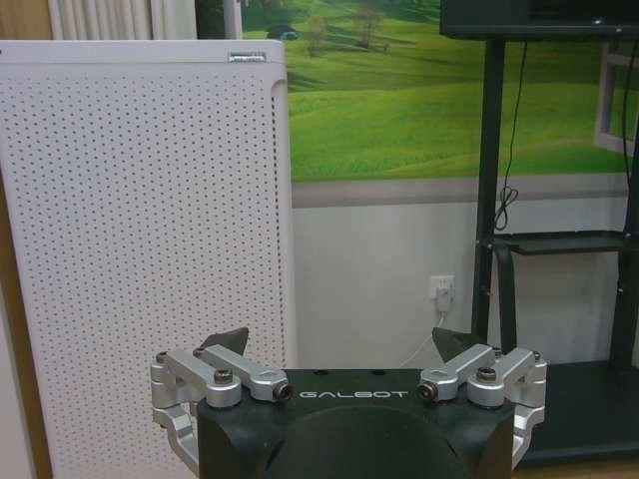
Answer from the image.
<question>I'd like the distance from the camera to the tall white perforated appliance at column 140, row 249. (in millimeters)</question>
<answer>787 mm</answer>
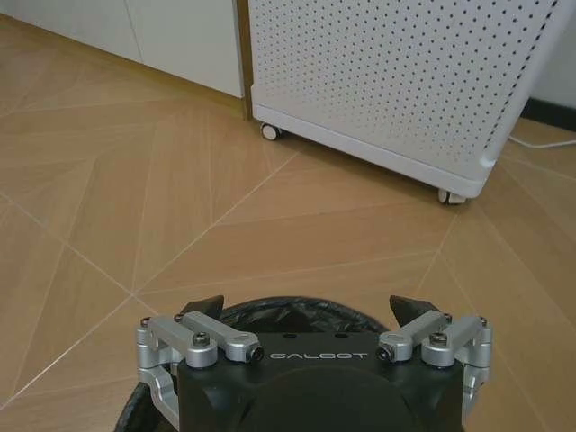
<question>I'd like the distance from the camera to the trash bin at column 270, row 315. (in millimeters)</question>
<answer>305 mm</answer>
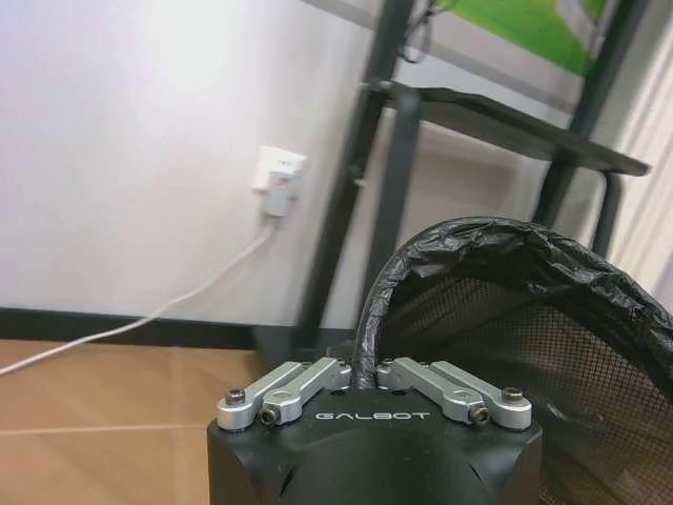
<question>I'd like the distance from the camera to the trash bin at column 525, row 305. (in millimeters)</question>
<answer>267 mm</answer>
